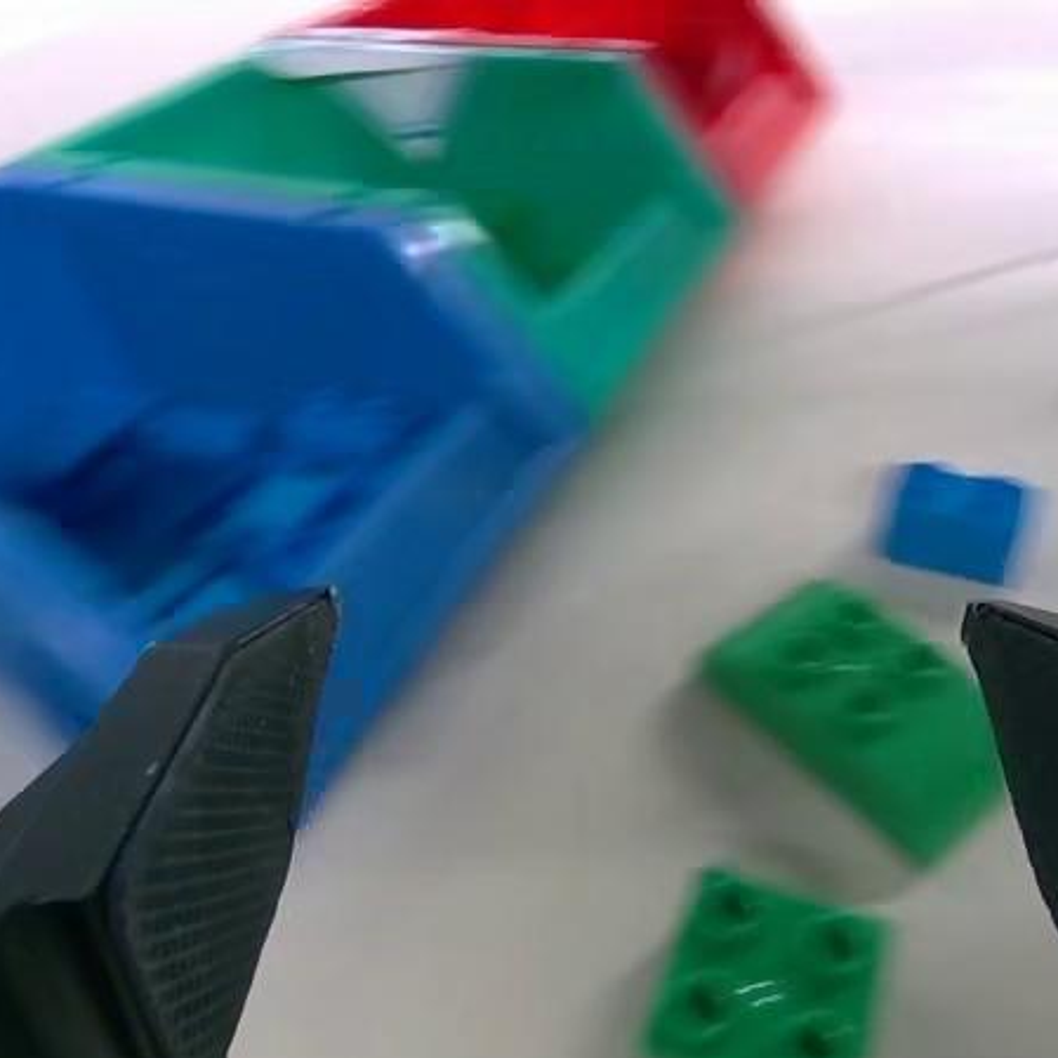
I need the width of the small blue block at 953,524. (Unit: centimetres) 2.9 cm
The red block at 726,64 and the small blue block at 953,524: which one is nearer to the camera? the small blue block
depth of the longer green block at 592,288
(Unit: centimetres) 23.8 cm
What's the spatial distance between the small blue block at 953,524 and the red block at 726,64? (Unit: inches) 9.9 in
